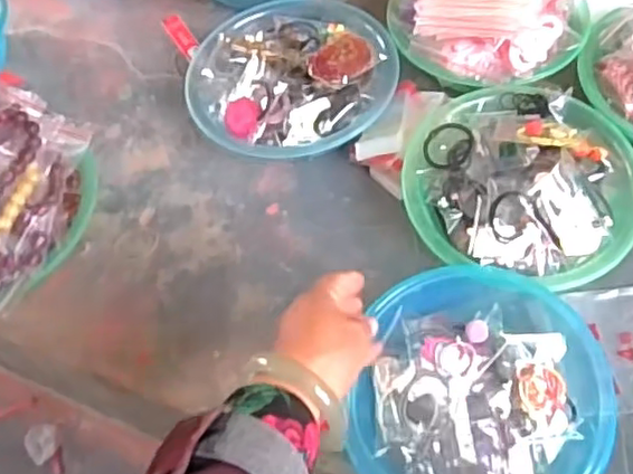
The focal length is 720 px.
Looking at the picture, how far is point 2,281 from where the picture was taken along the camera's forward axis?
71.8 centimetres

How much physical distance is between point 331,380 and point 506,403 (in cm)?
23.2

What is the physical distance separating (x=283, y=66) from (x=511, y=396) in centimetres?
42.4

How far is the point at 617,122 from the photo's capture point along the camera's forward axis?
72.5 centimetres

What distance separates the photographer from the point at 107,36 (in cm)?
97.5

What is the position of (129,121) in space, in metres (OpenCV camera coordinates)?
(-0.223, -0.143, 0.889)

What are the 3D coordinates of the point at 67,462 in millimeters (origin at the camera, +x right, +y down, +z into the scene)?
(-279, 252, 889)

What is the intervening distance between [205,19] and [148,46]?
0.084 meters

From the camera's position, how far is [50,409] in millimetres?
924

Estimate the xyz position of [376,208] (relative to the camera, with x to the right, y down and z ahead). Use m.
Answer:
(0.068, -0.033, 0.786)

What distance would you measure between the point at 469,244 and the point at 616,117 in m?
0.220

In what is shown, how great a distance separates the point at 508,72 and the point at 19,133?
0.506 m

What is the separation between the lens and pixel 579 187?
680 millimetres

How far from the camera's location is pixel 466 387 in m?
0.606

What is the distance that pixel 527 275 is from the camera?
66.3 cm

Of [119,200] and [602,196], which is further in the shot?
[119,200]

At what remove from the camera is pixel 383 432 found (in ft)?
2.070

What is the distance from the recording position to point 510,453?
0.604 metres

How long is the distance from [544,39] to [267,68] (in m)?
0.310
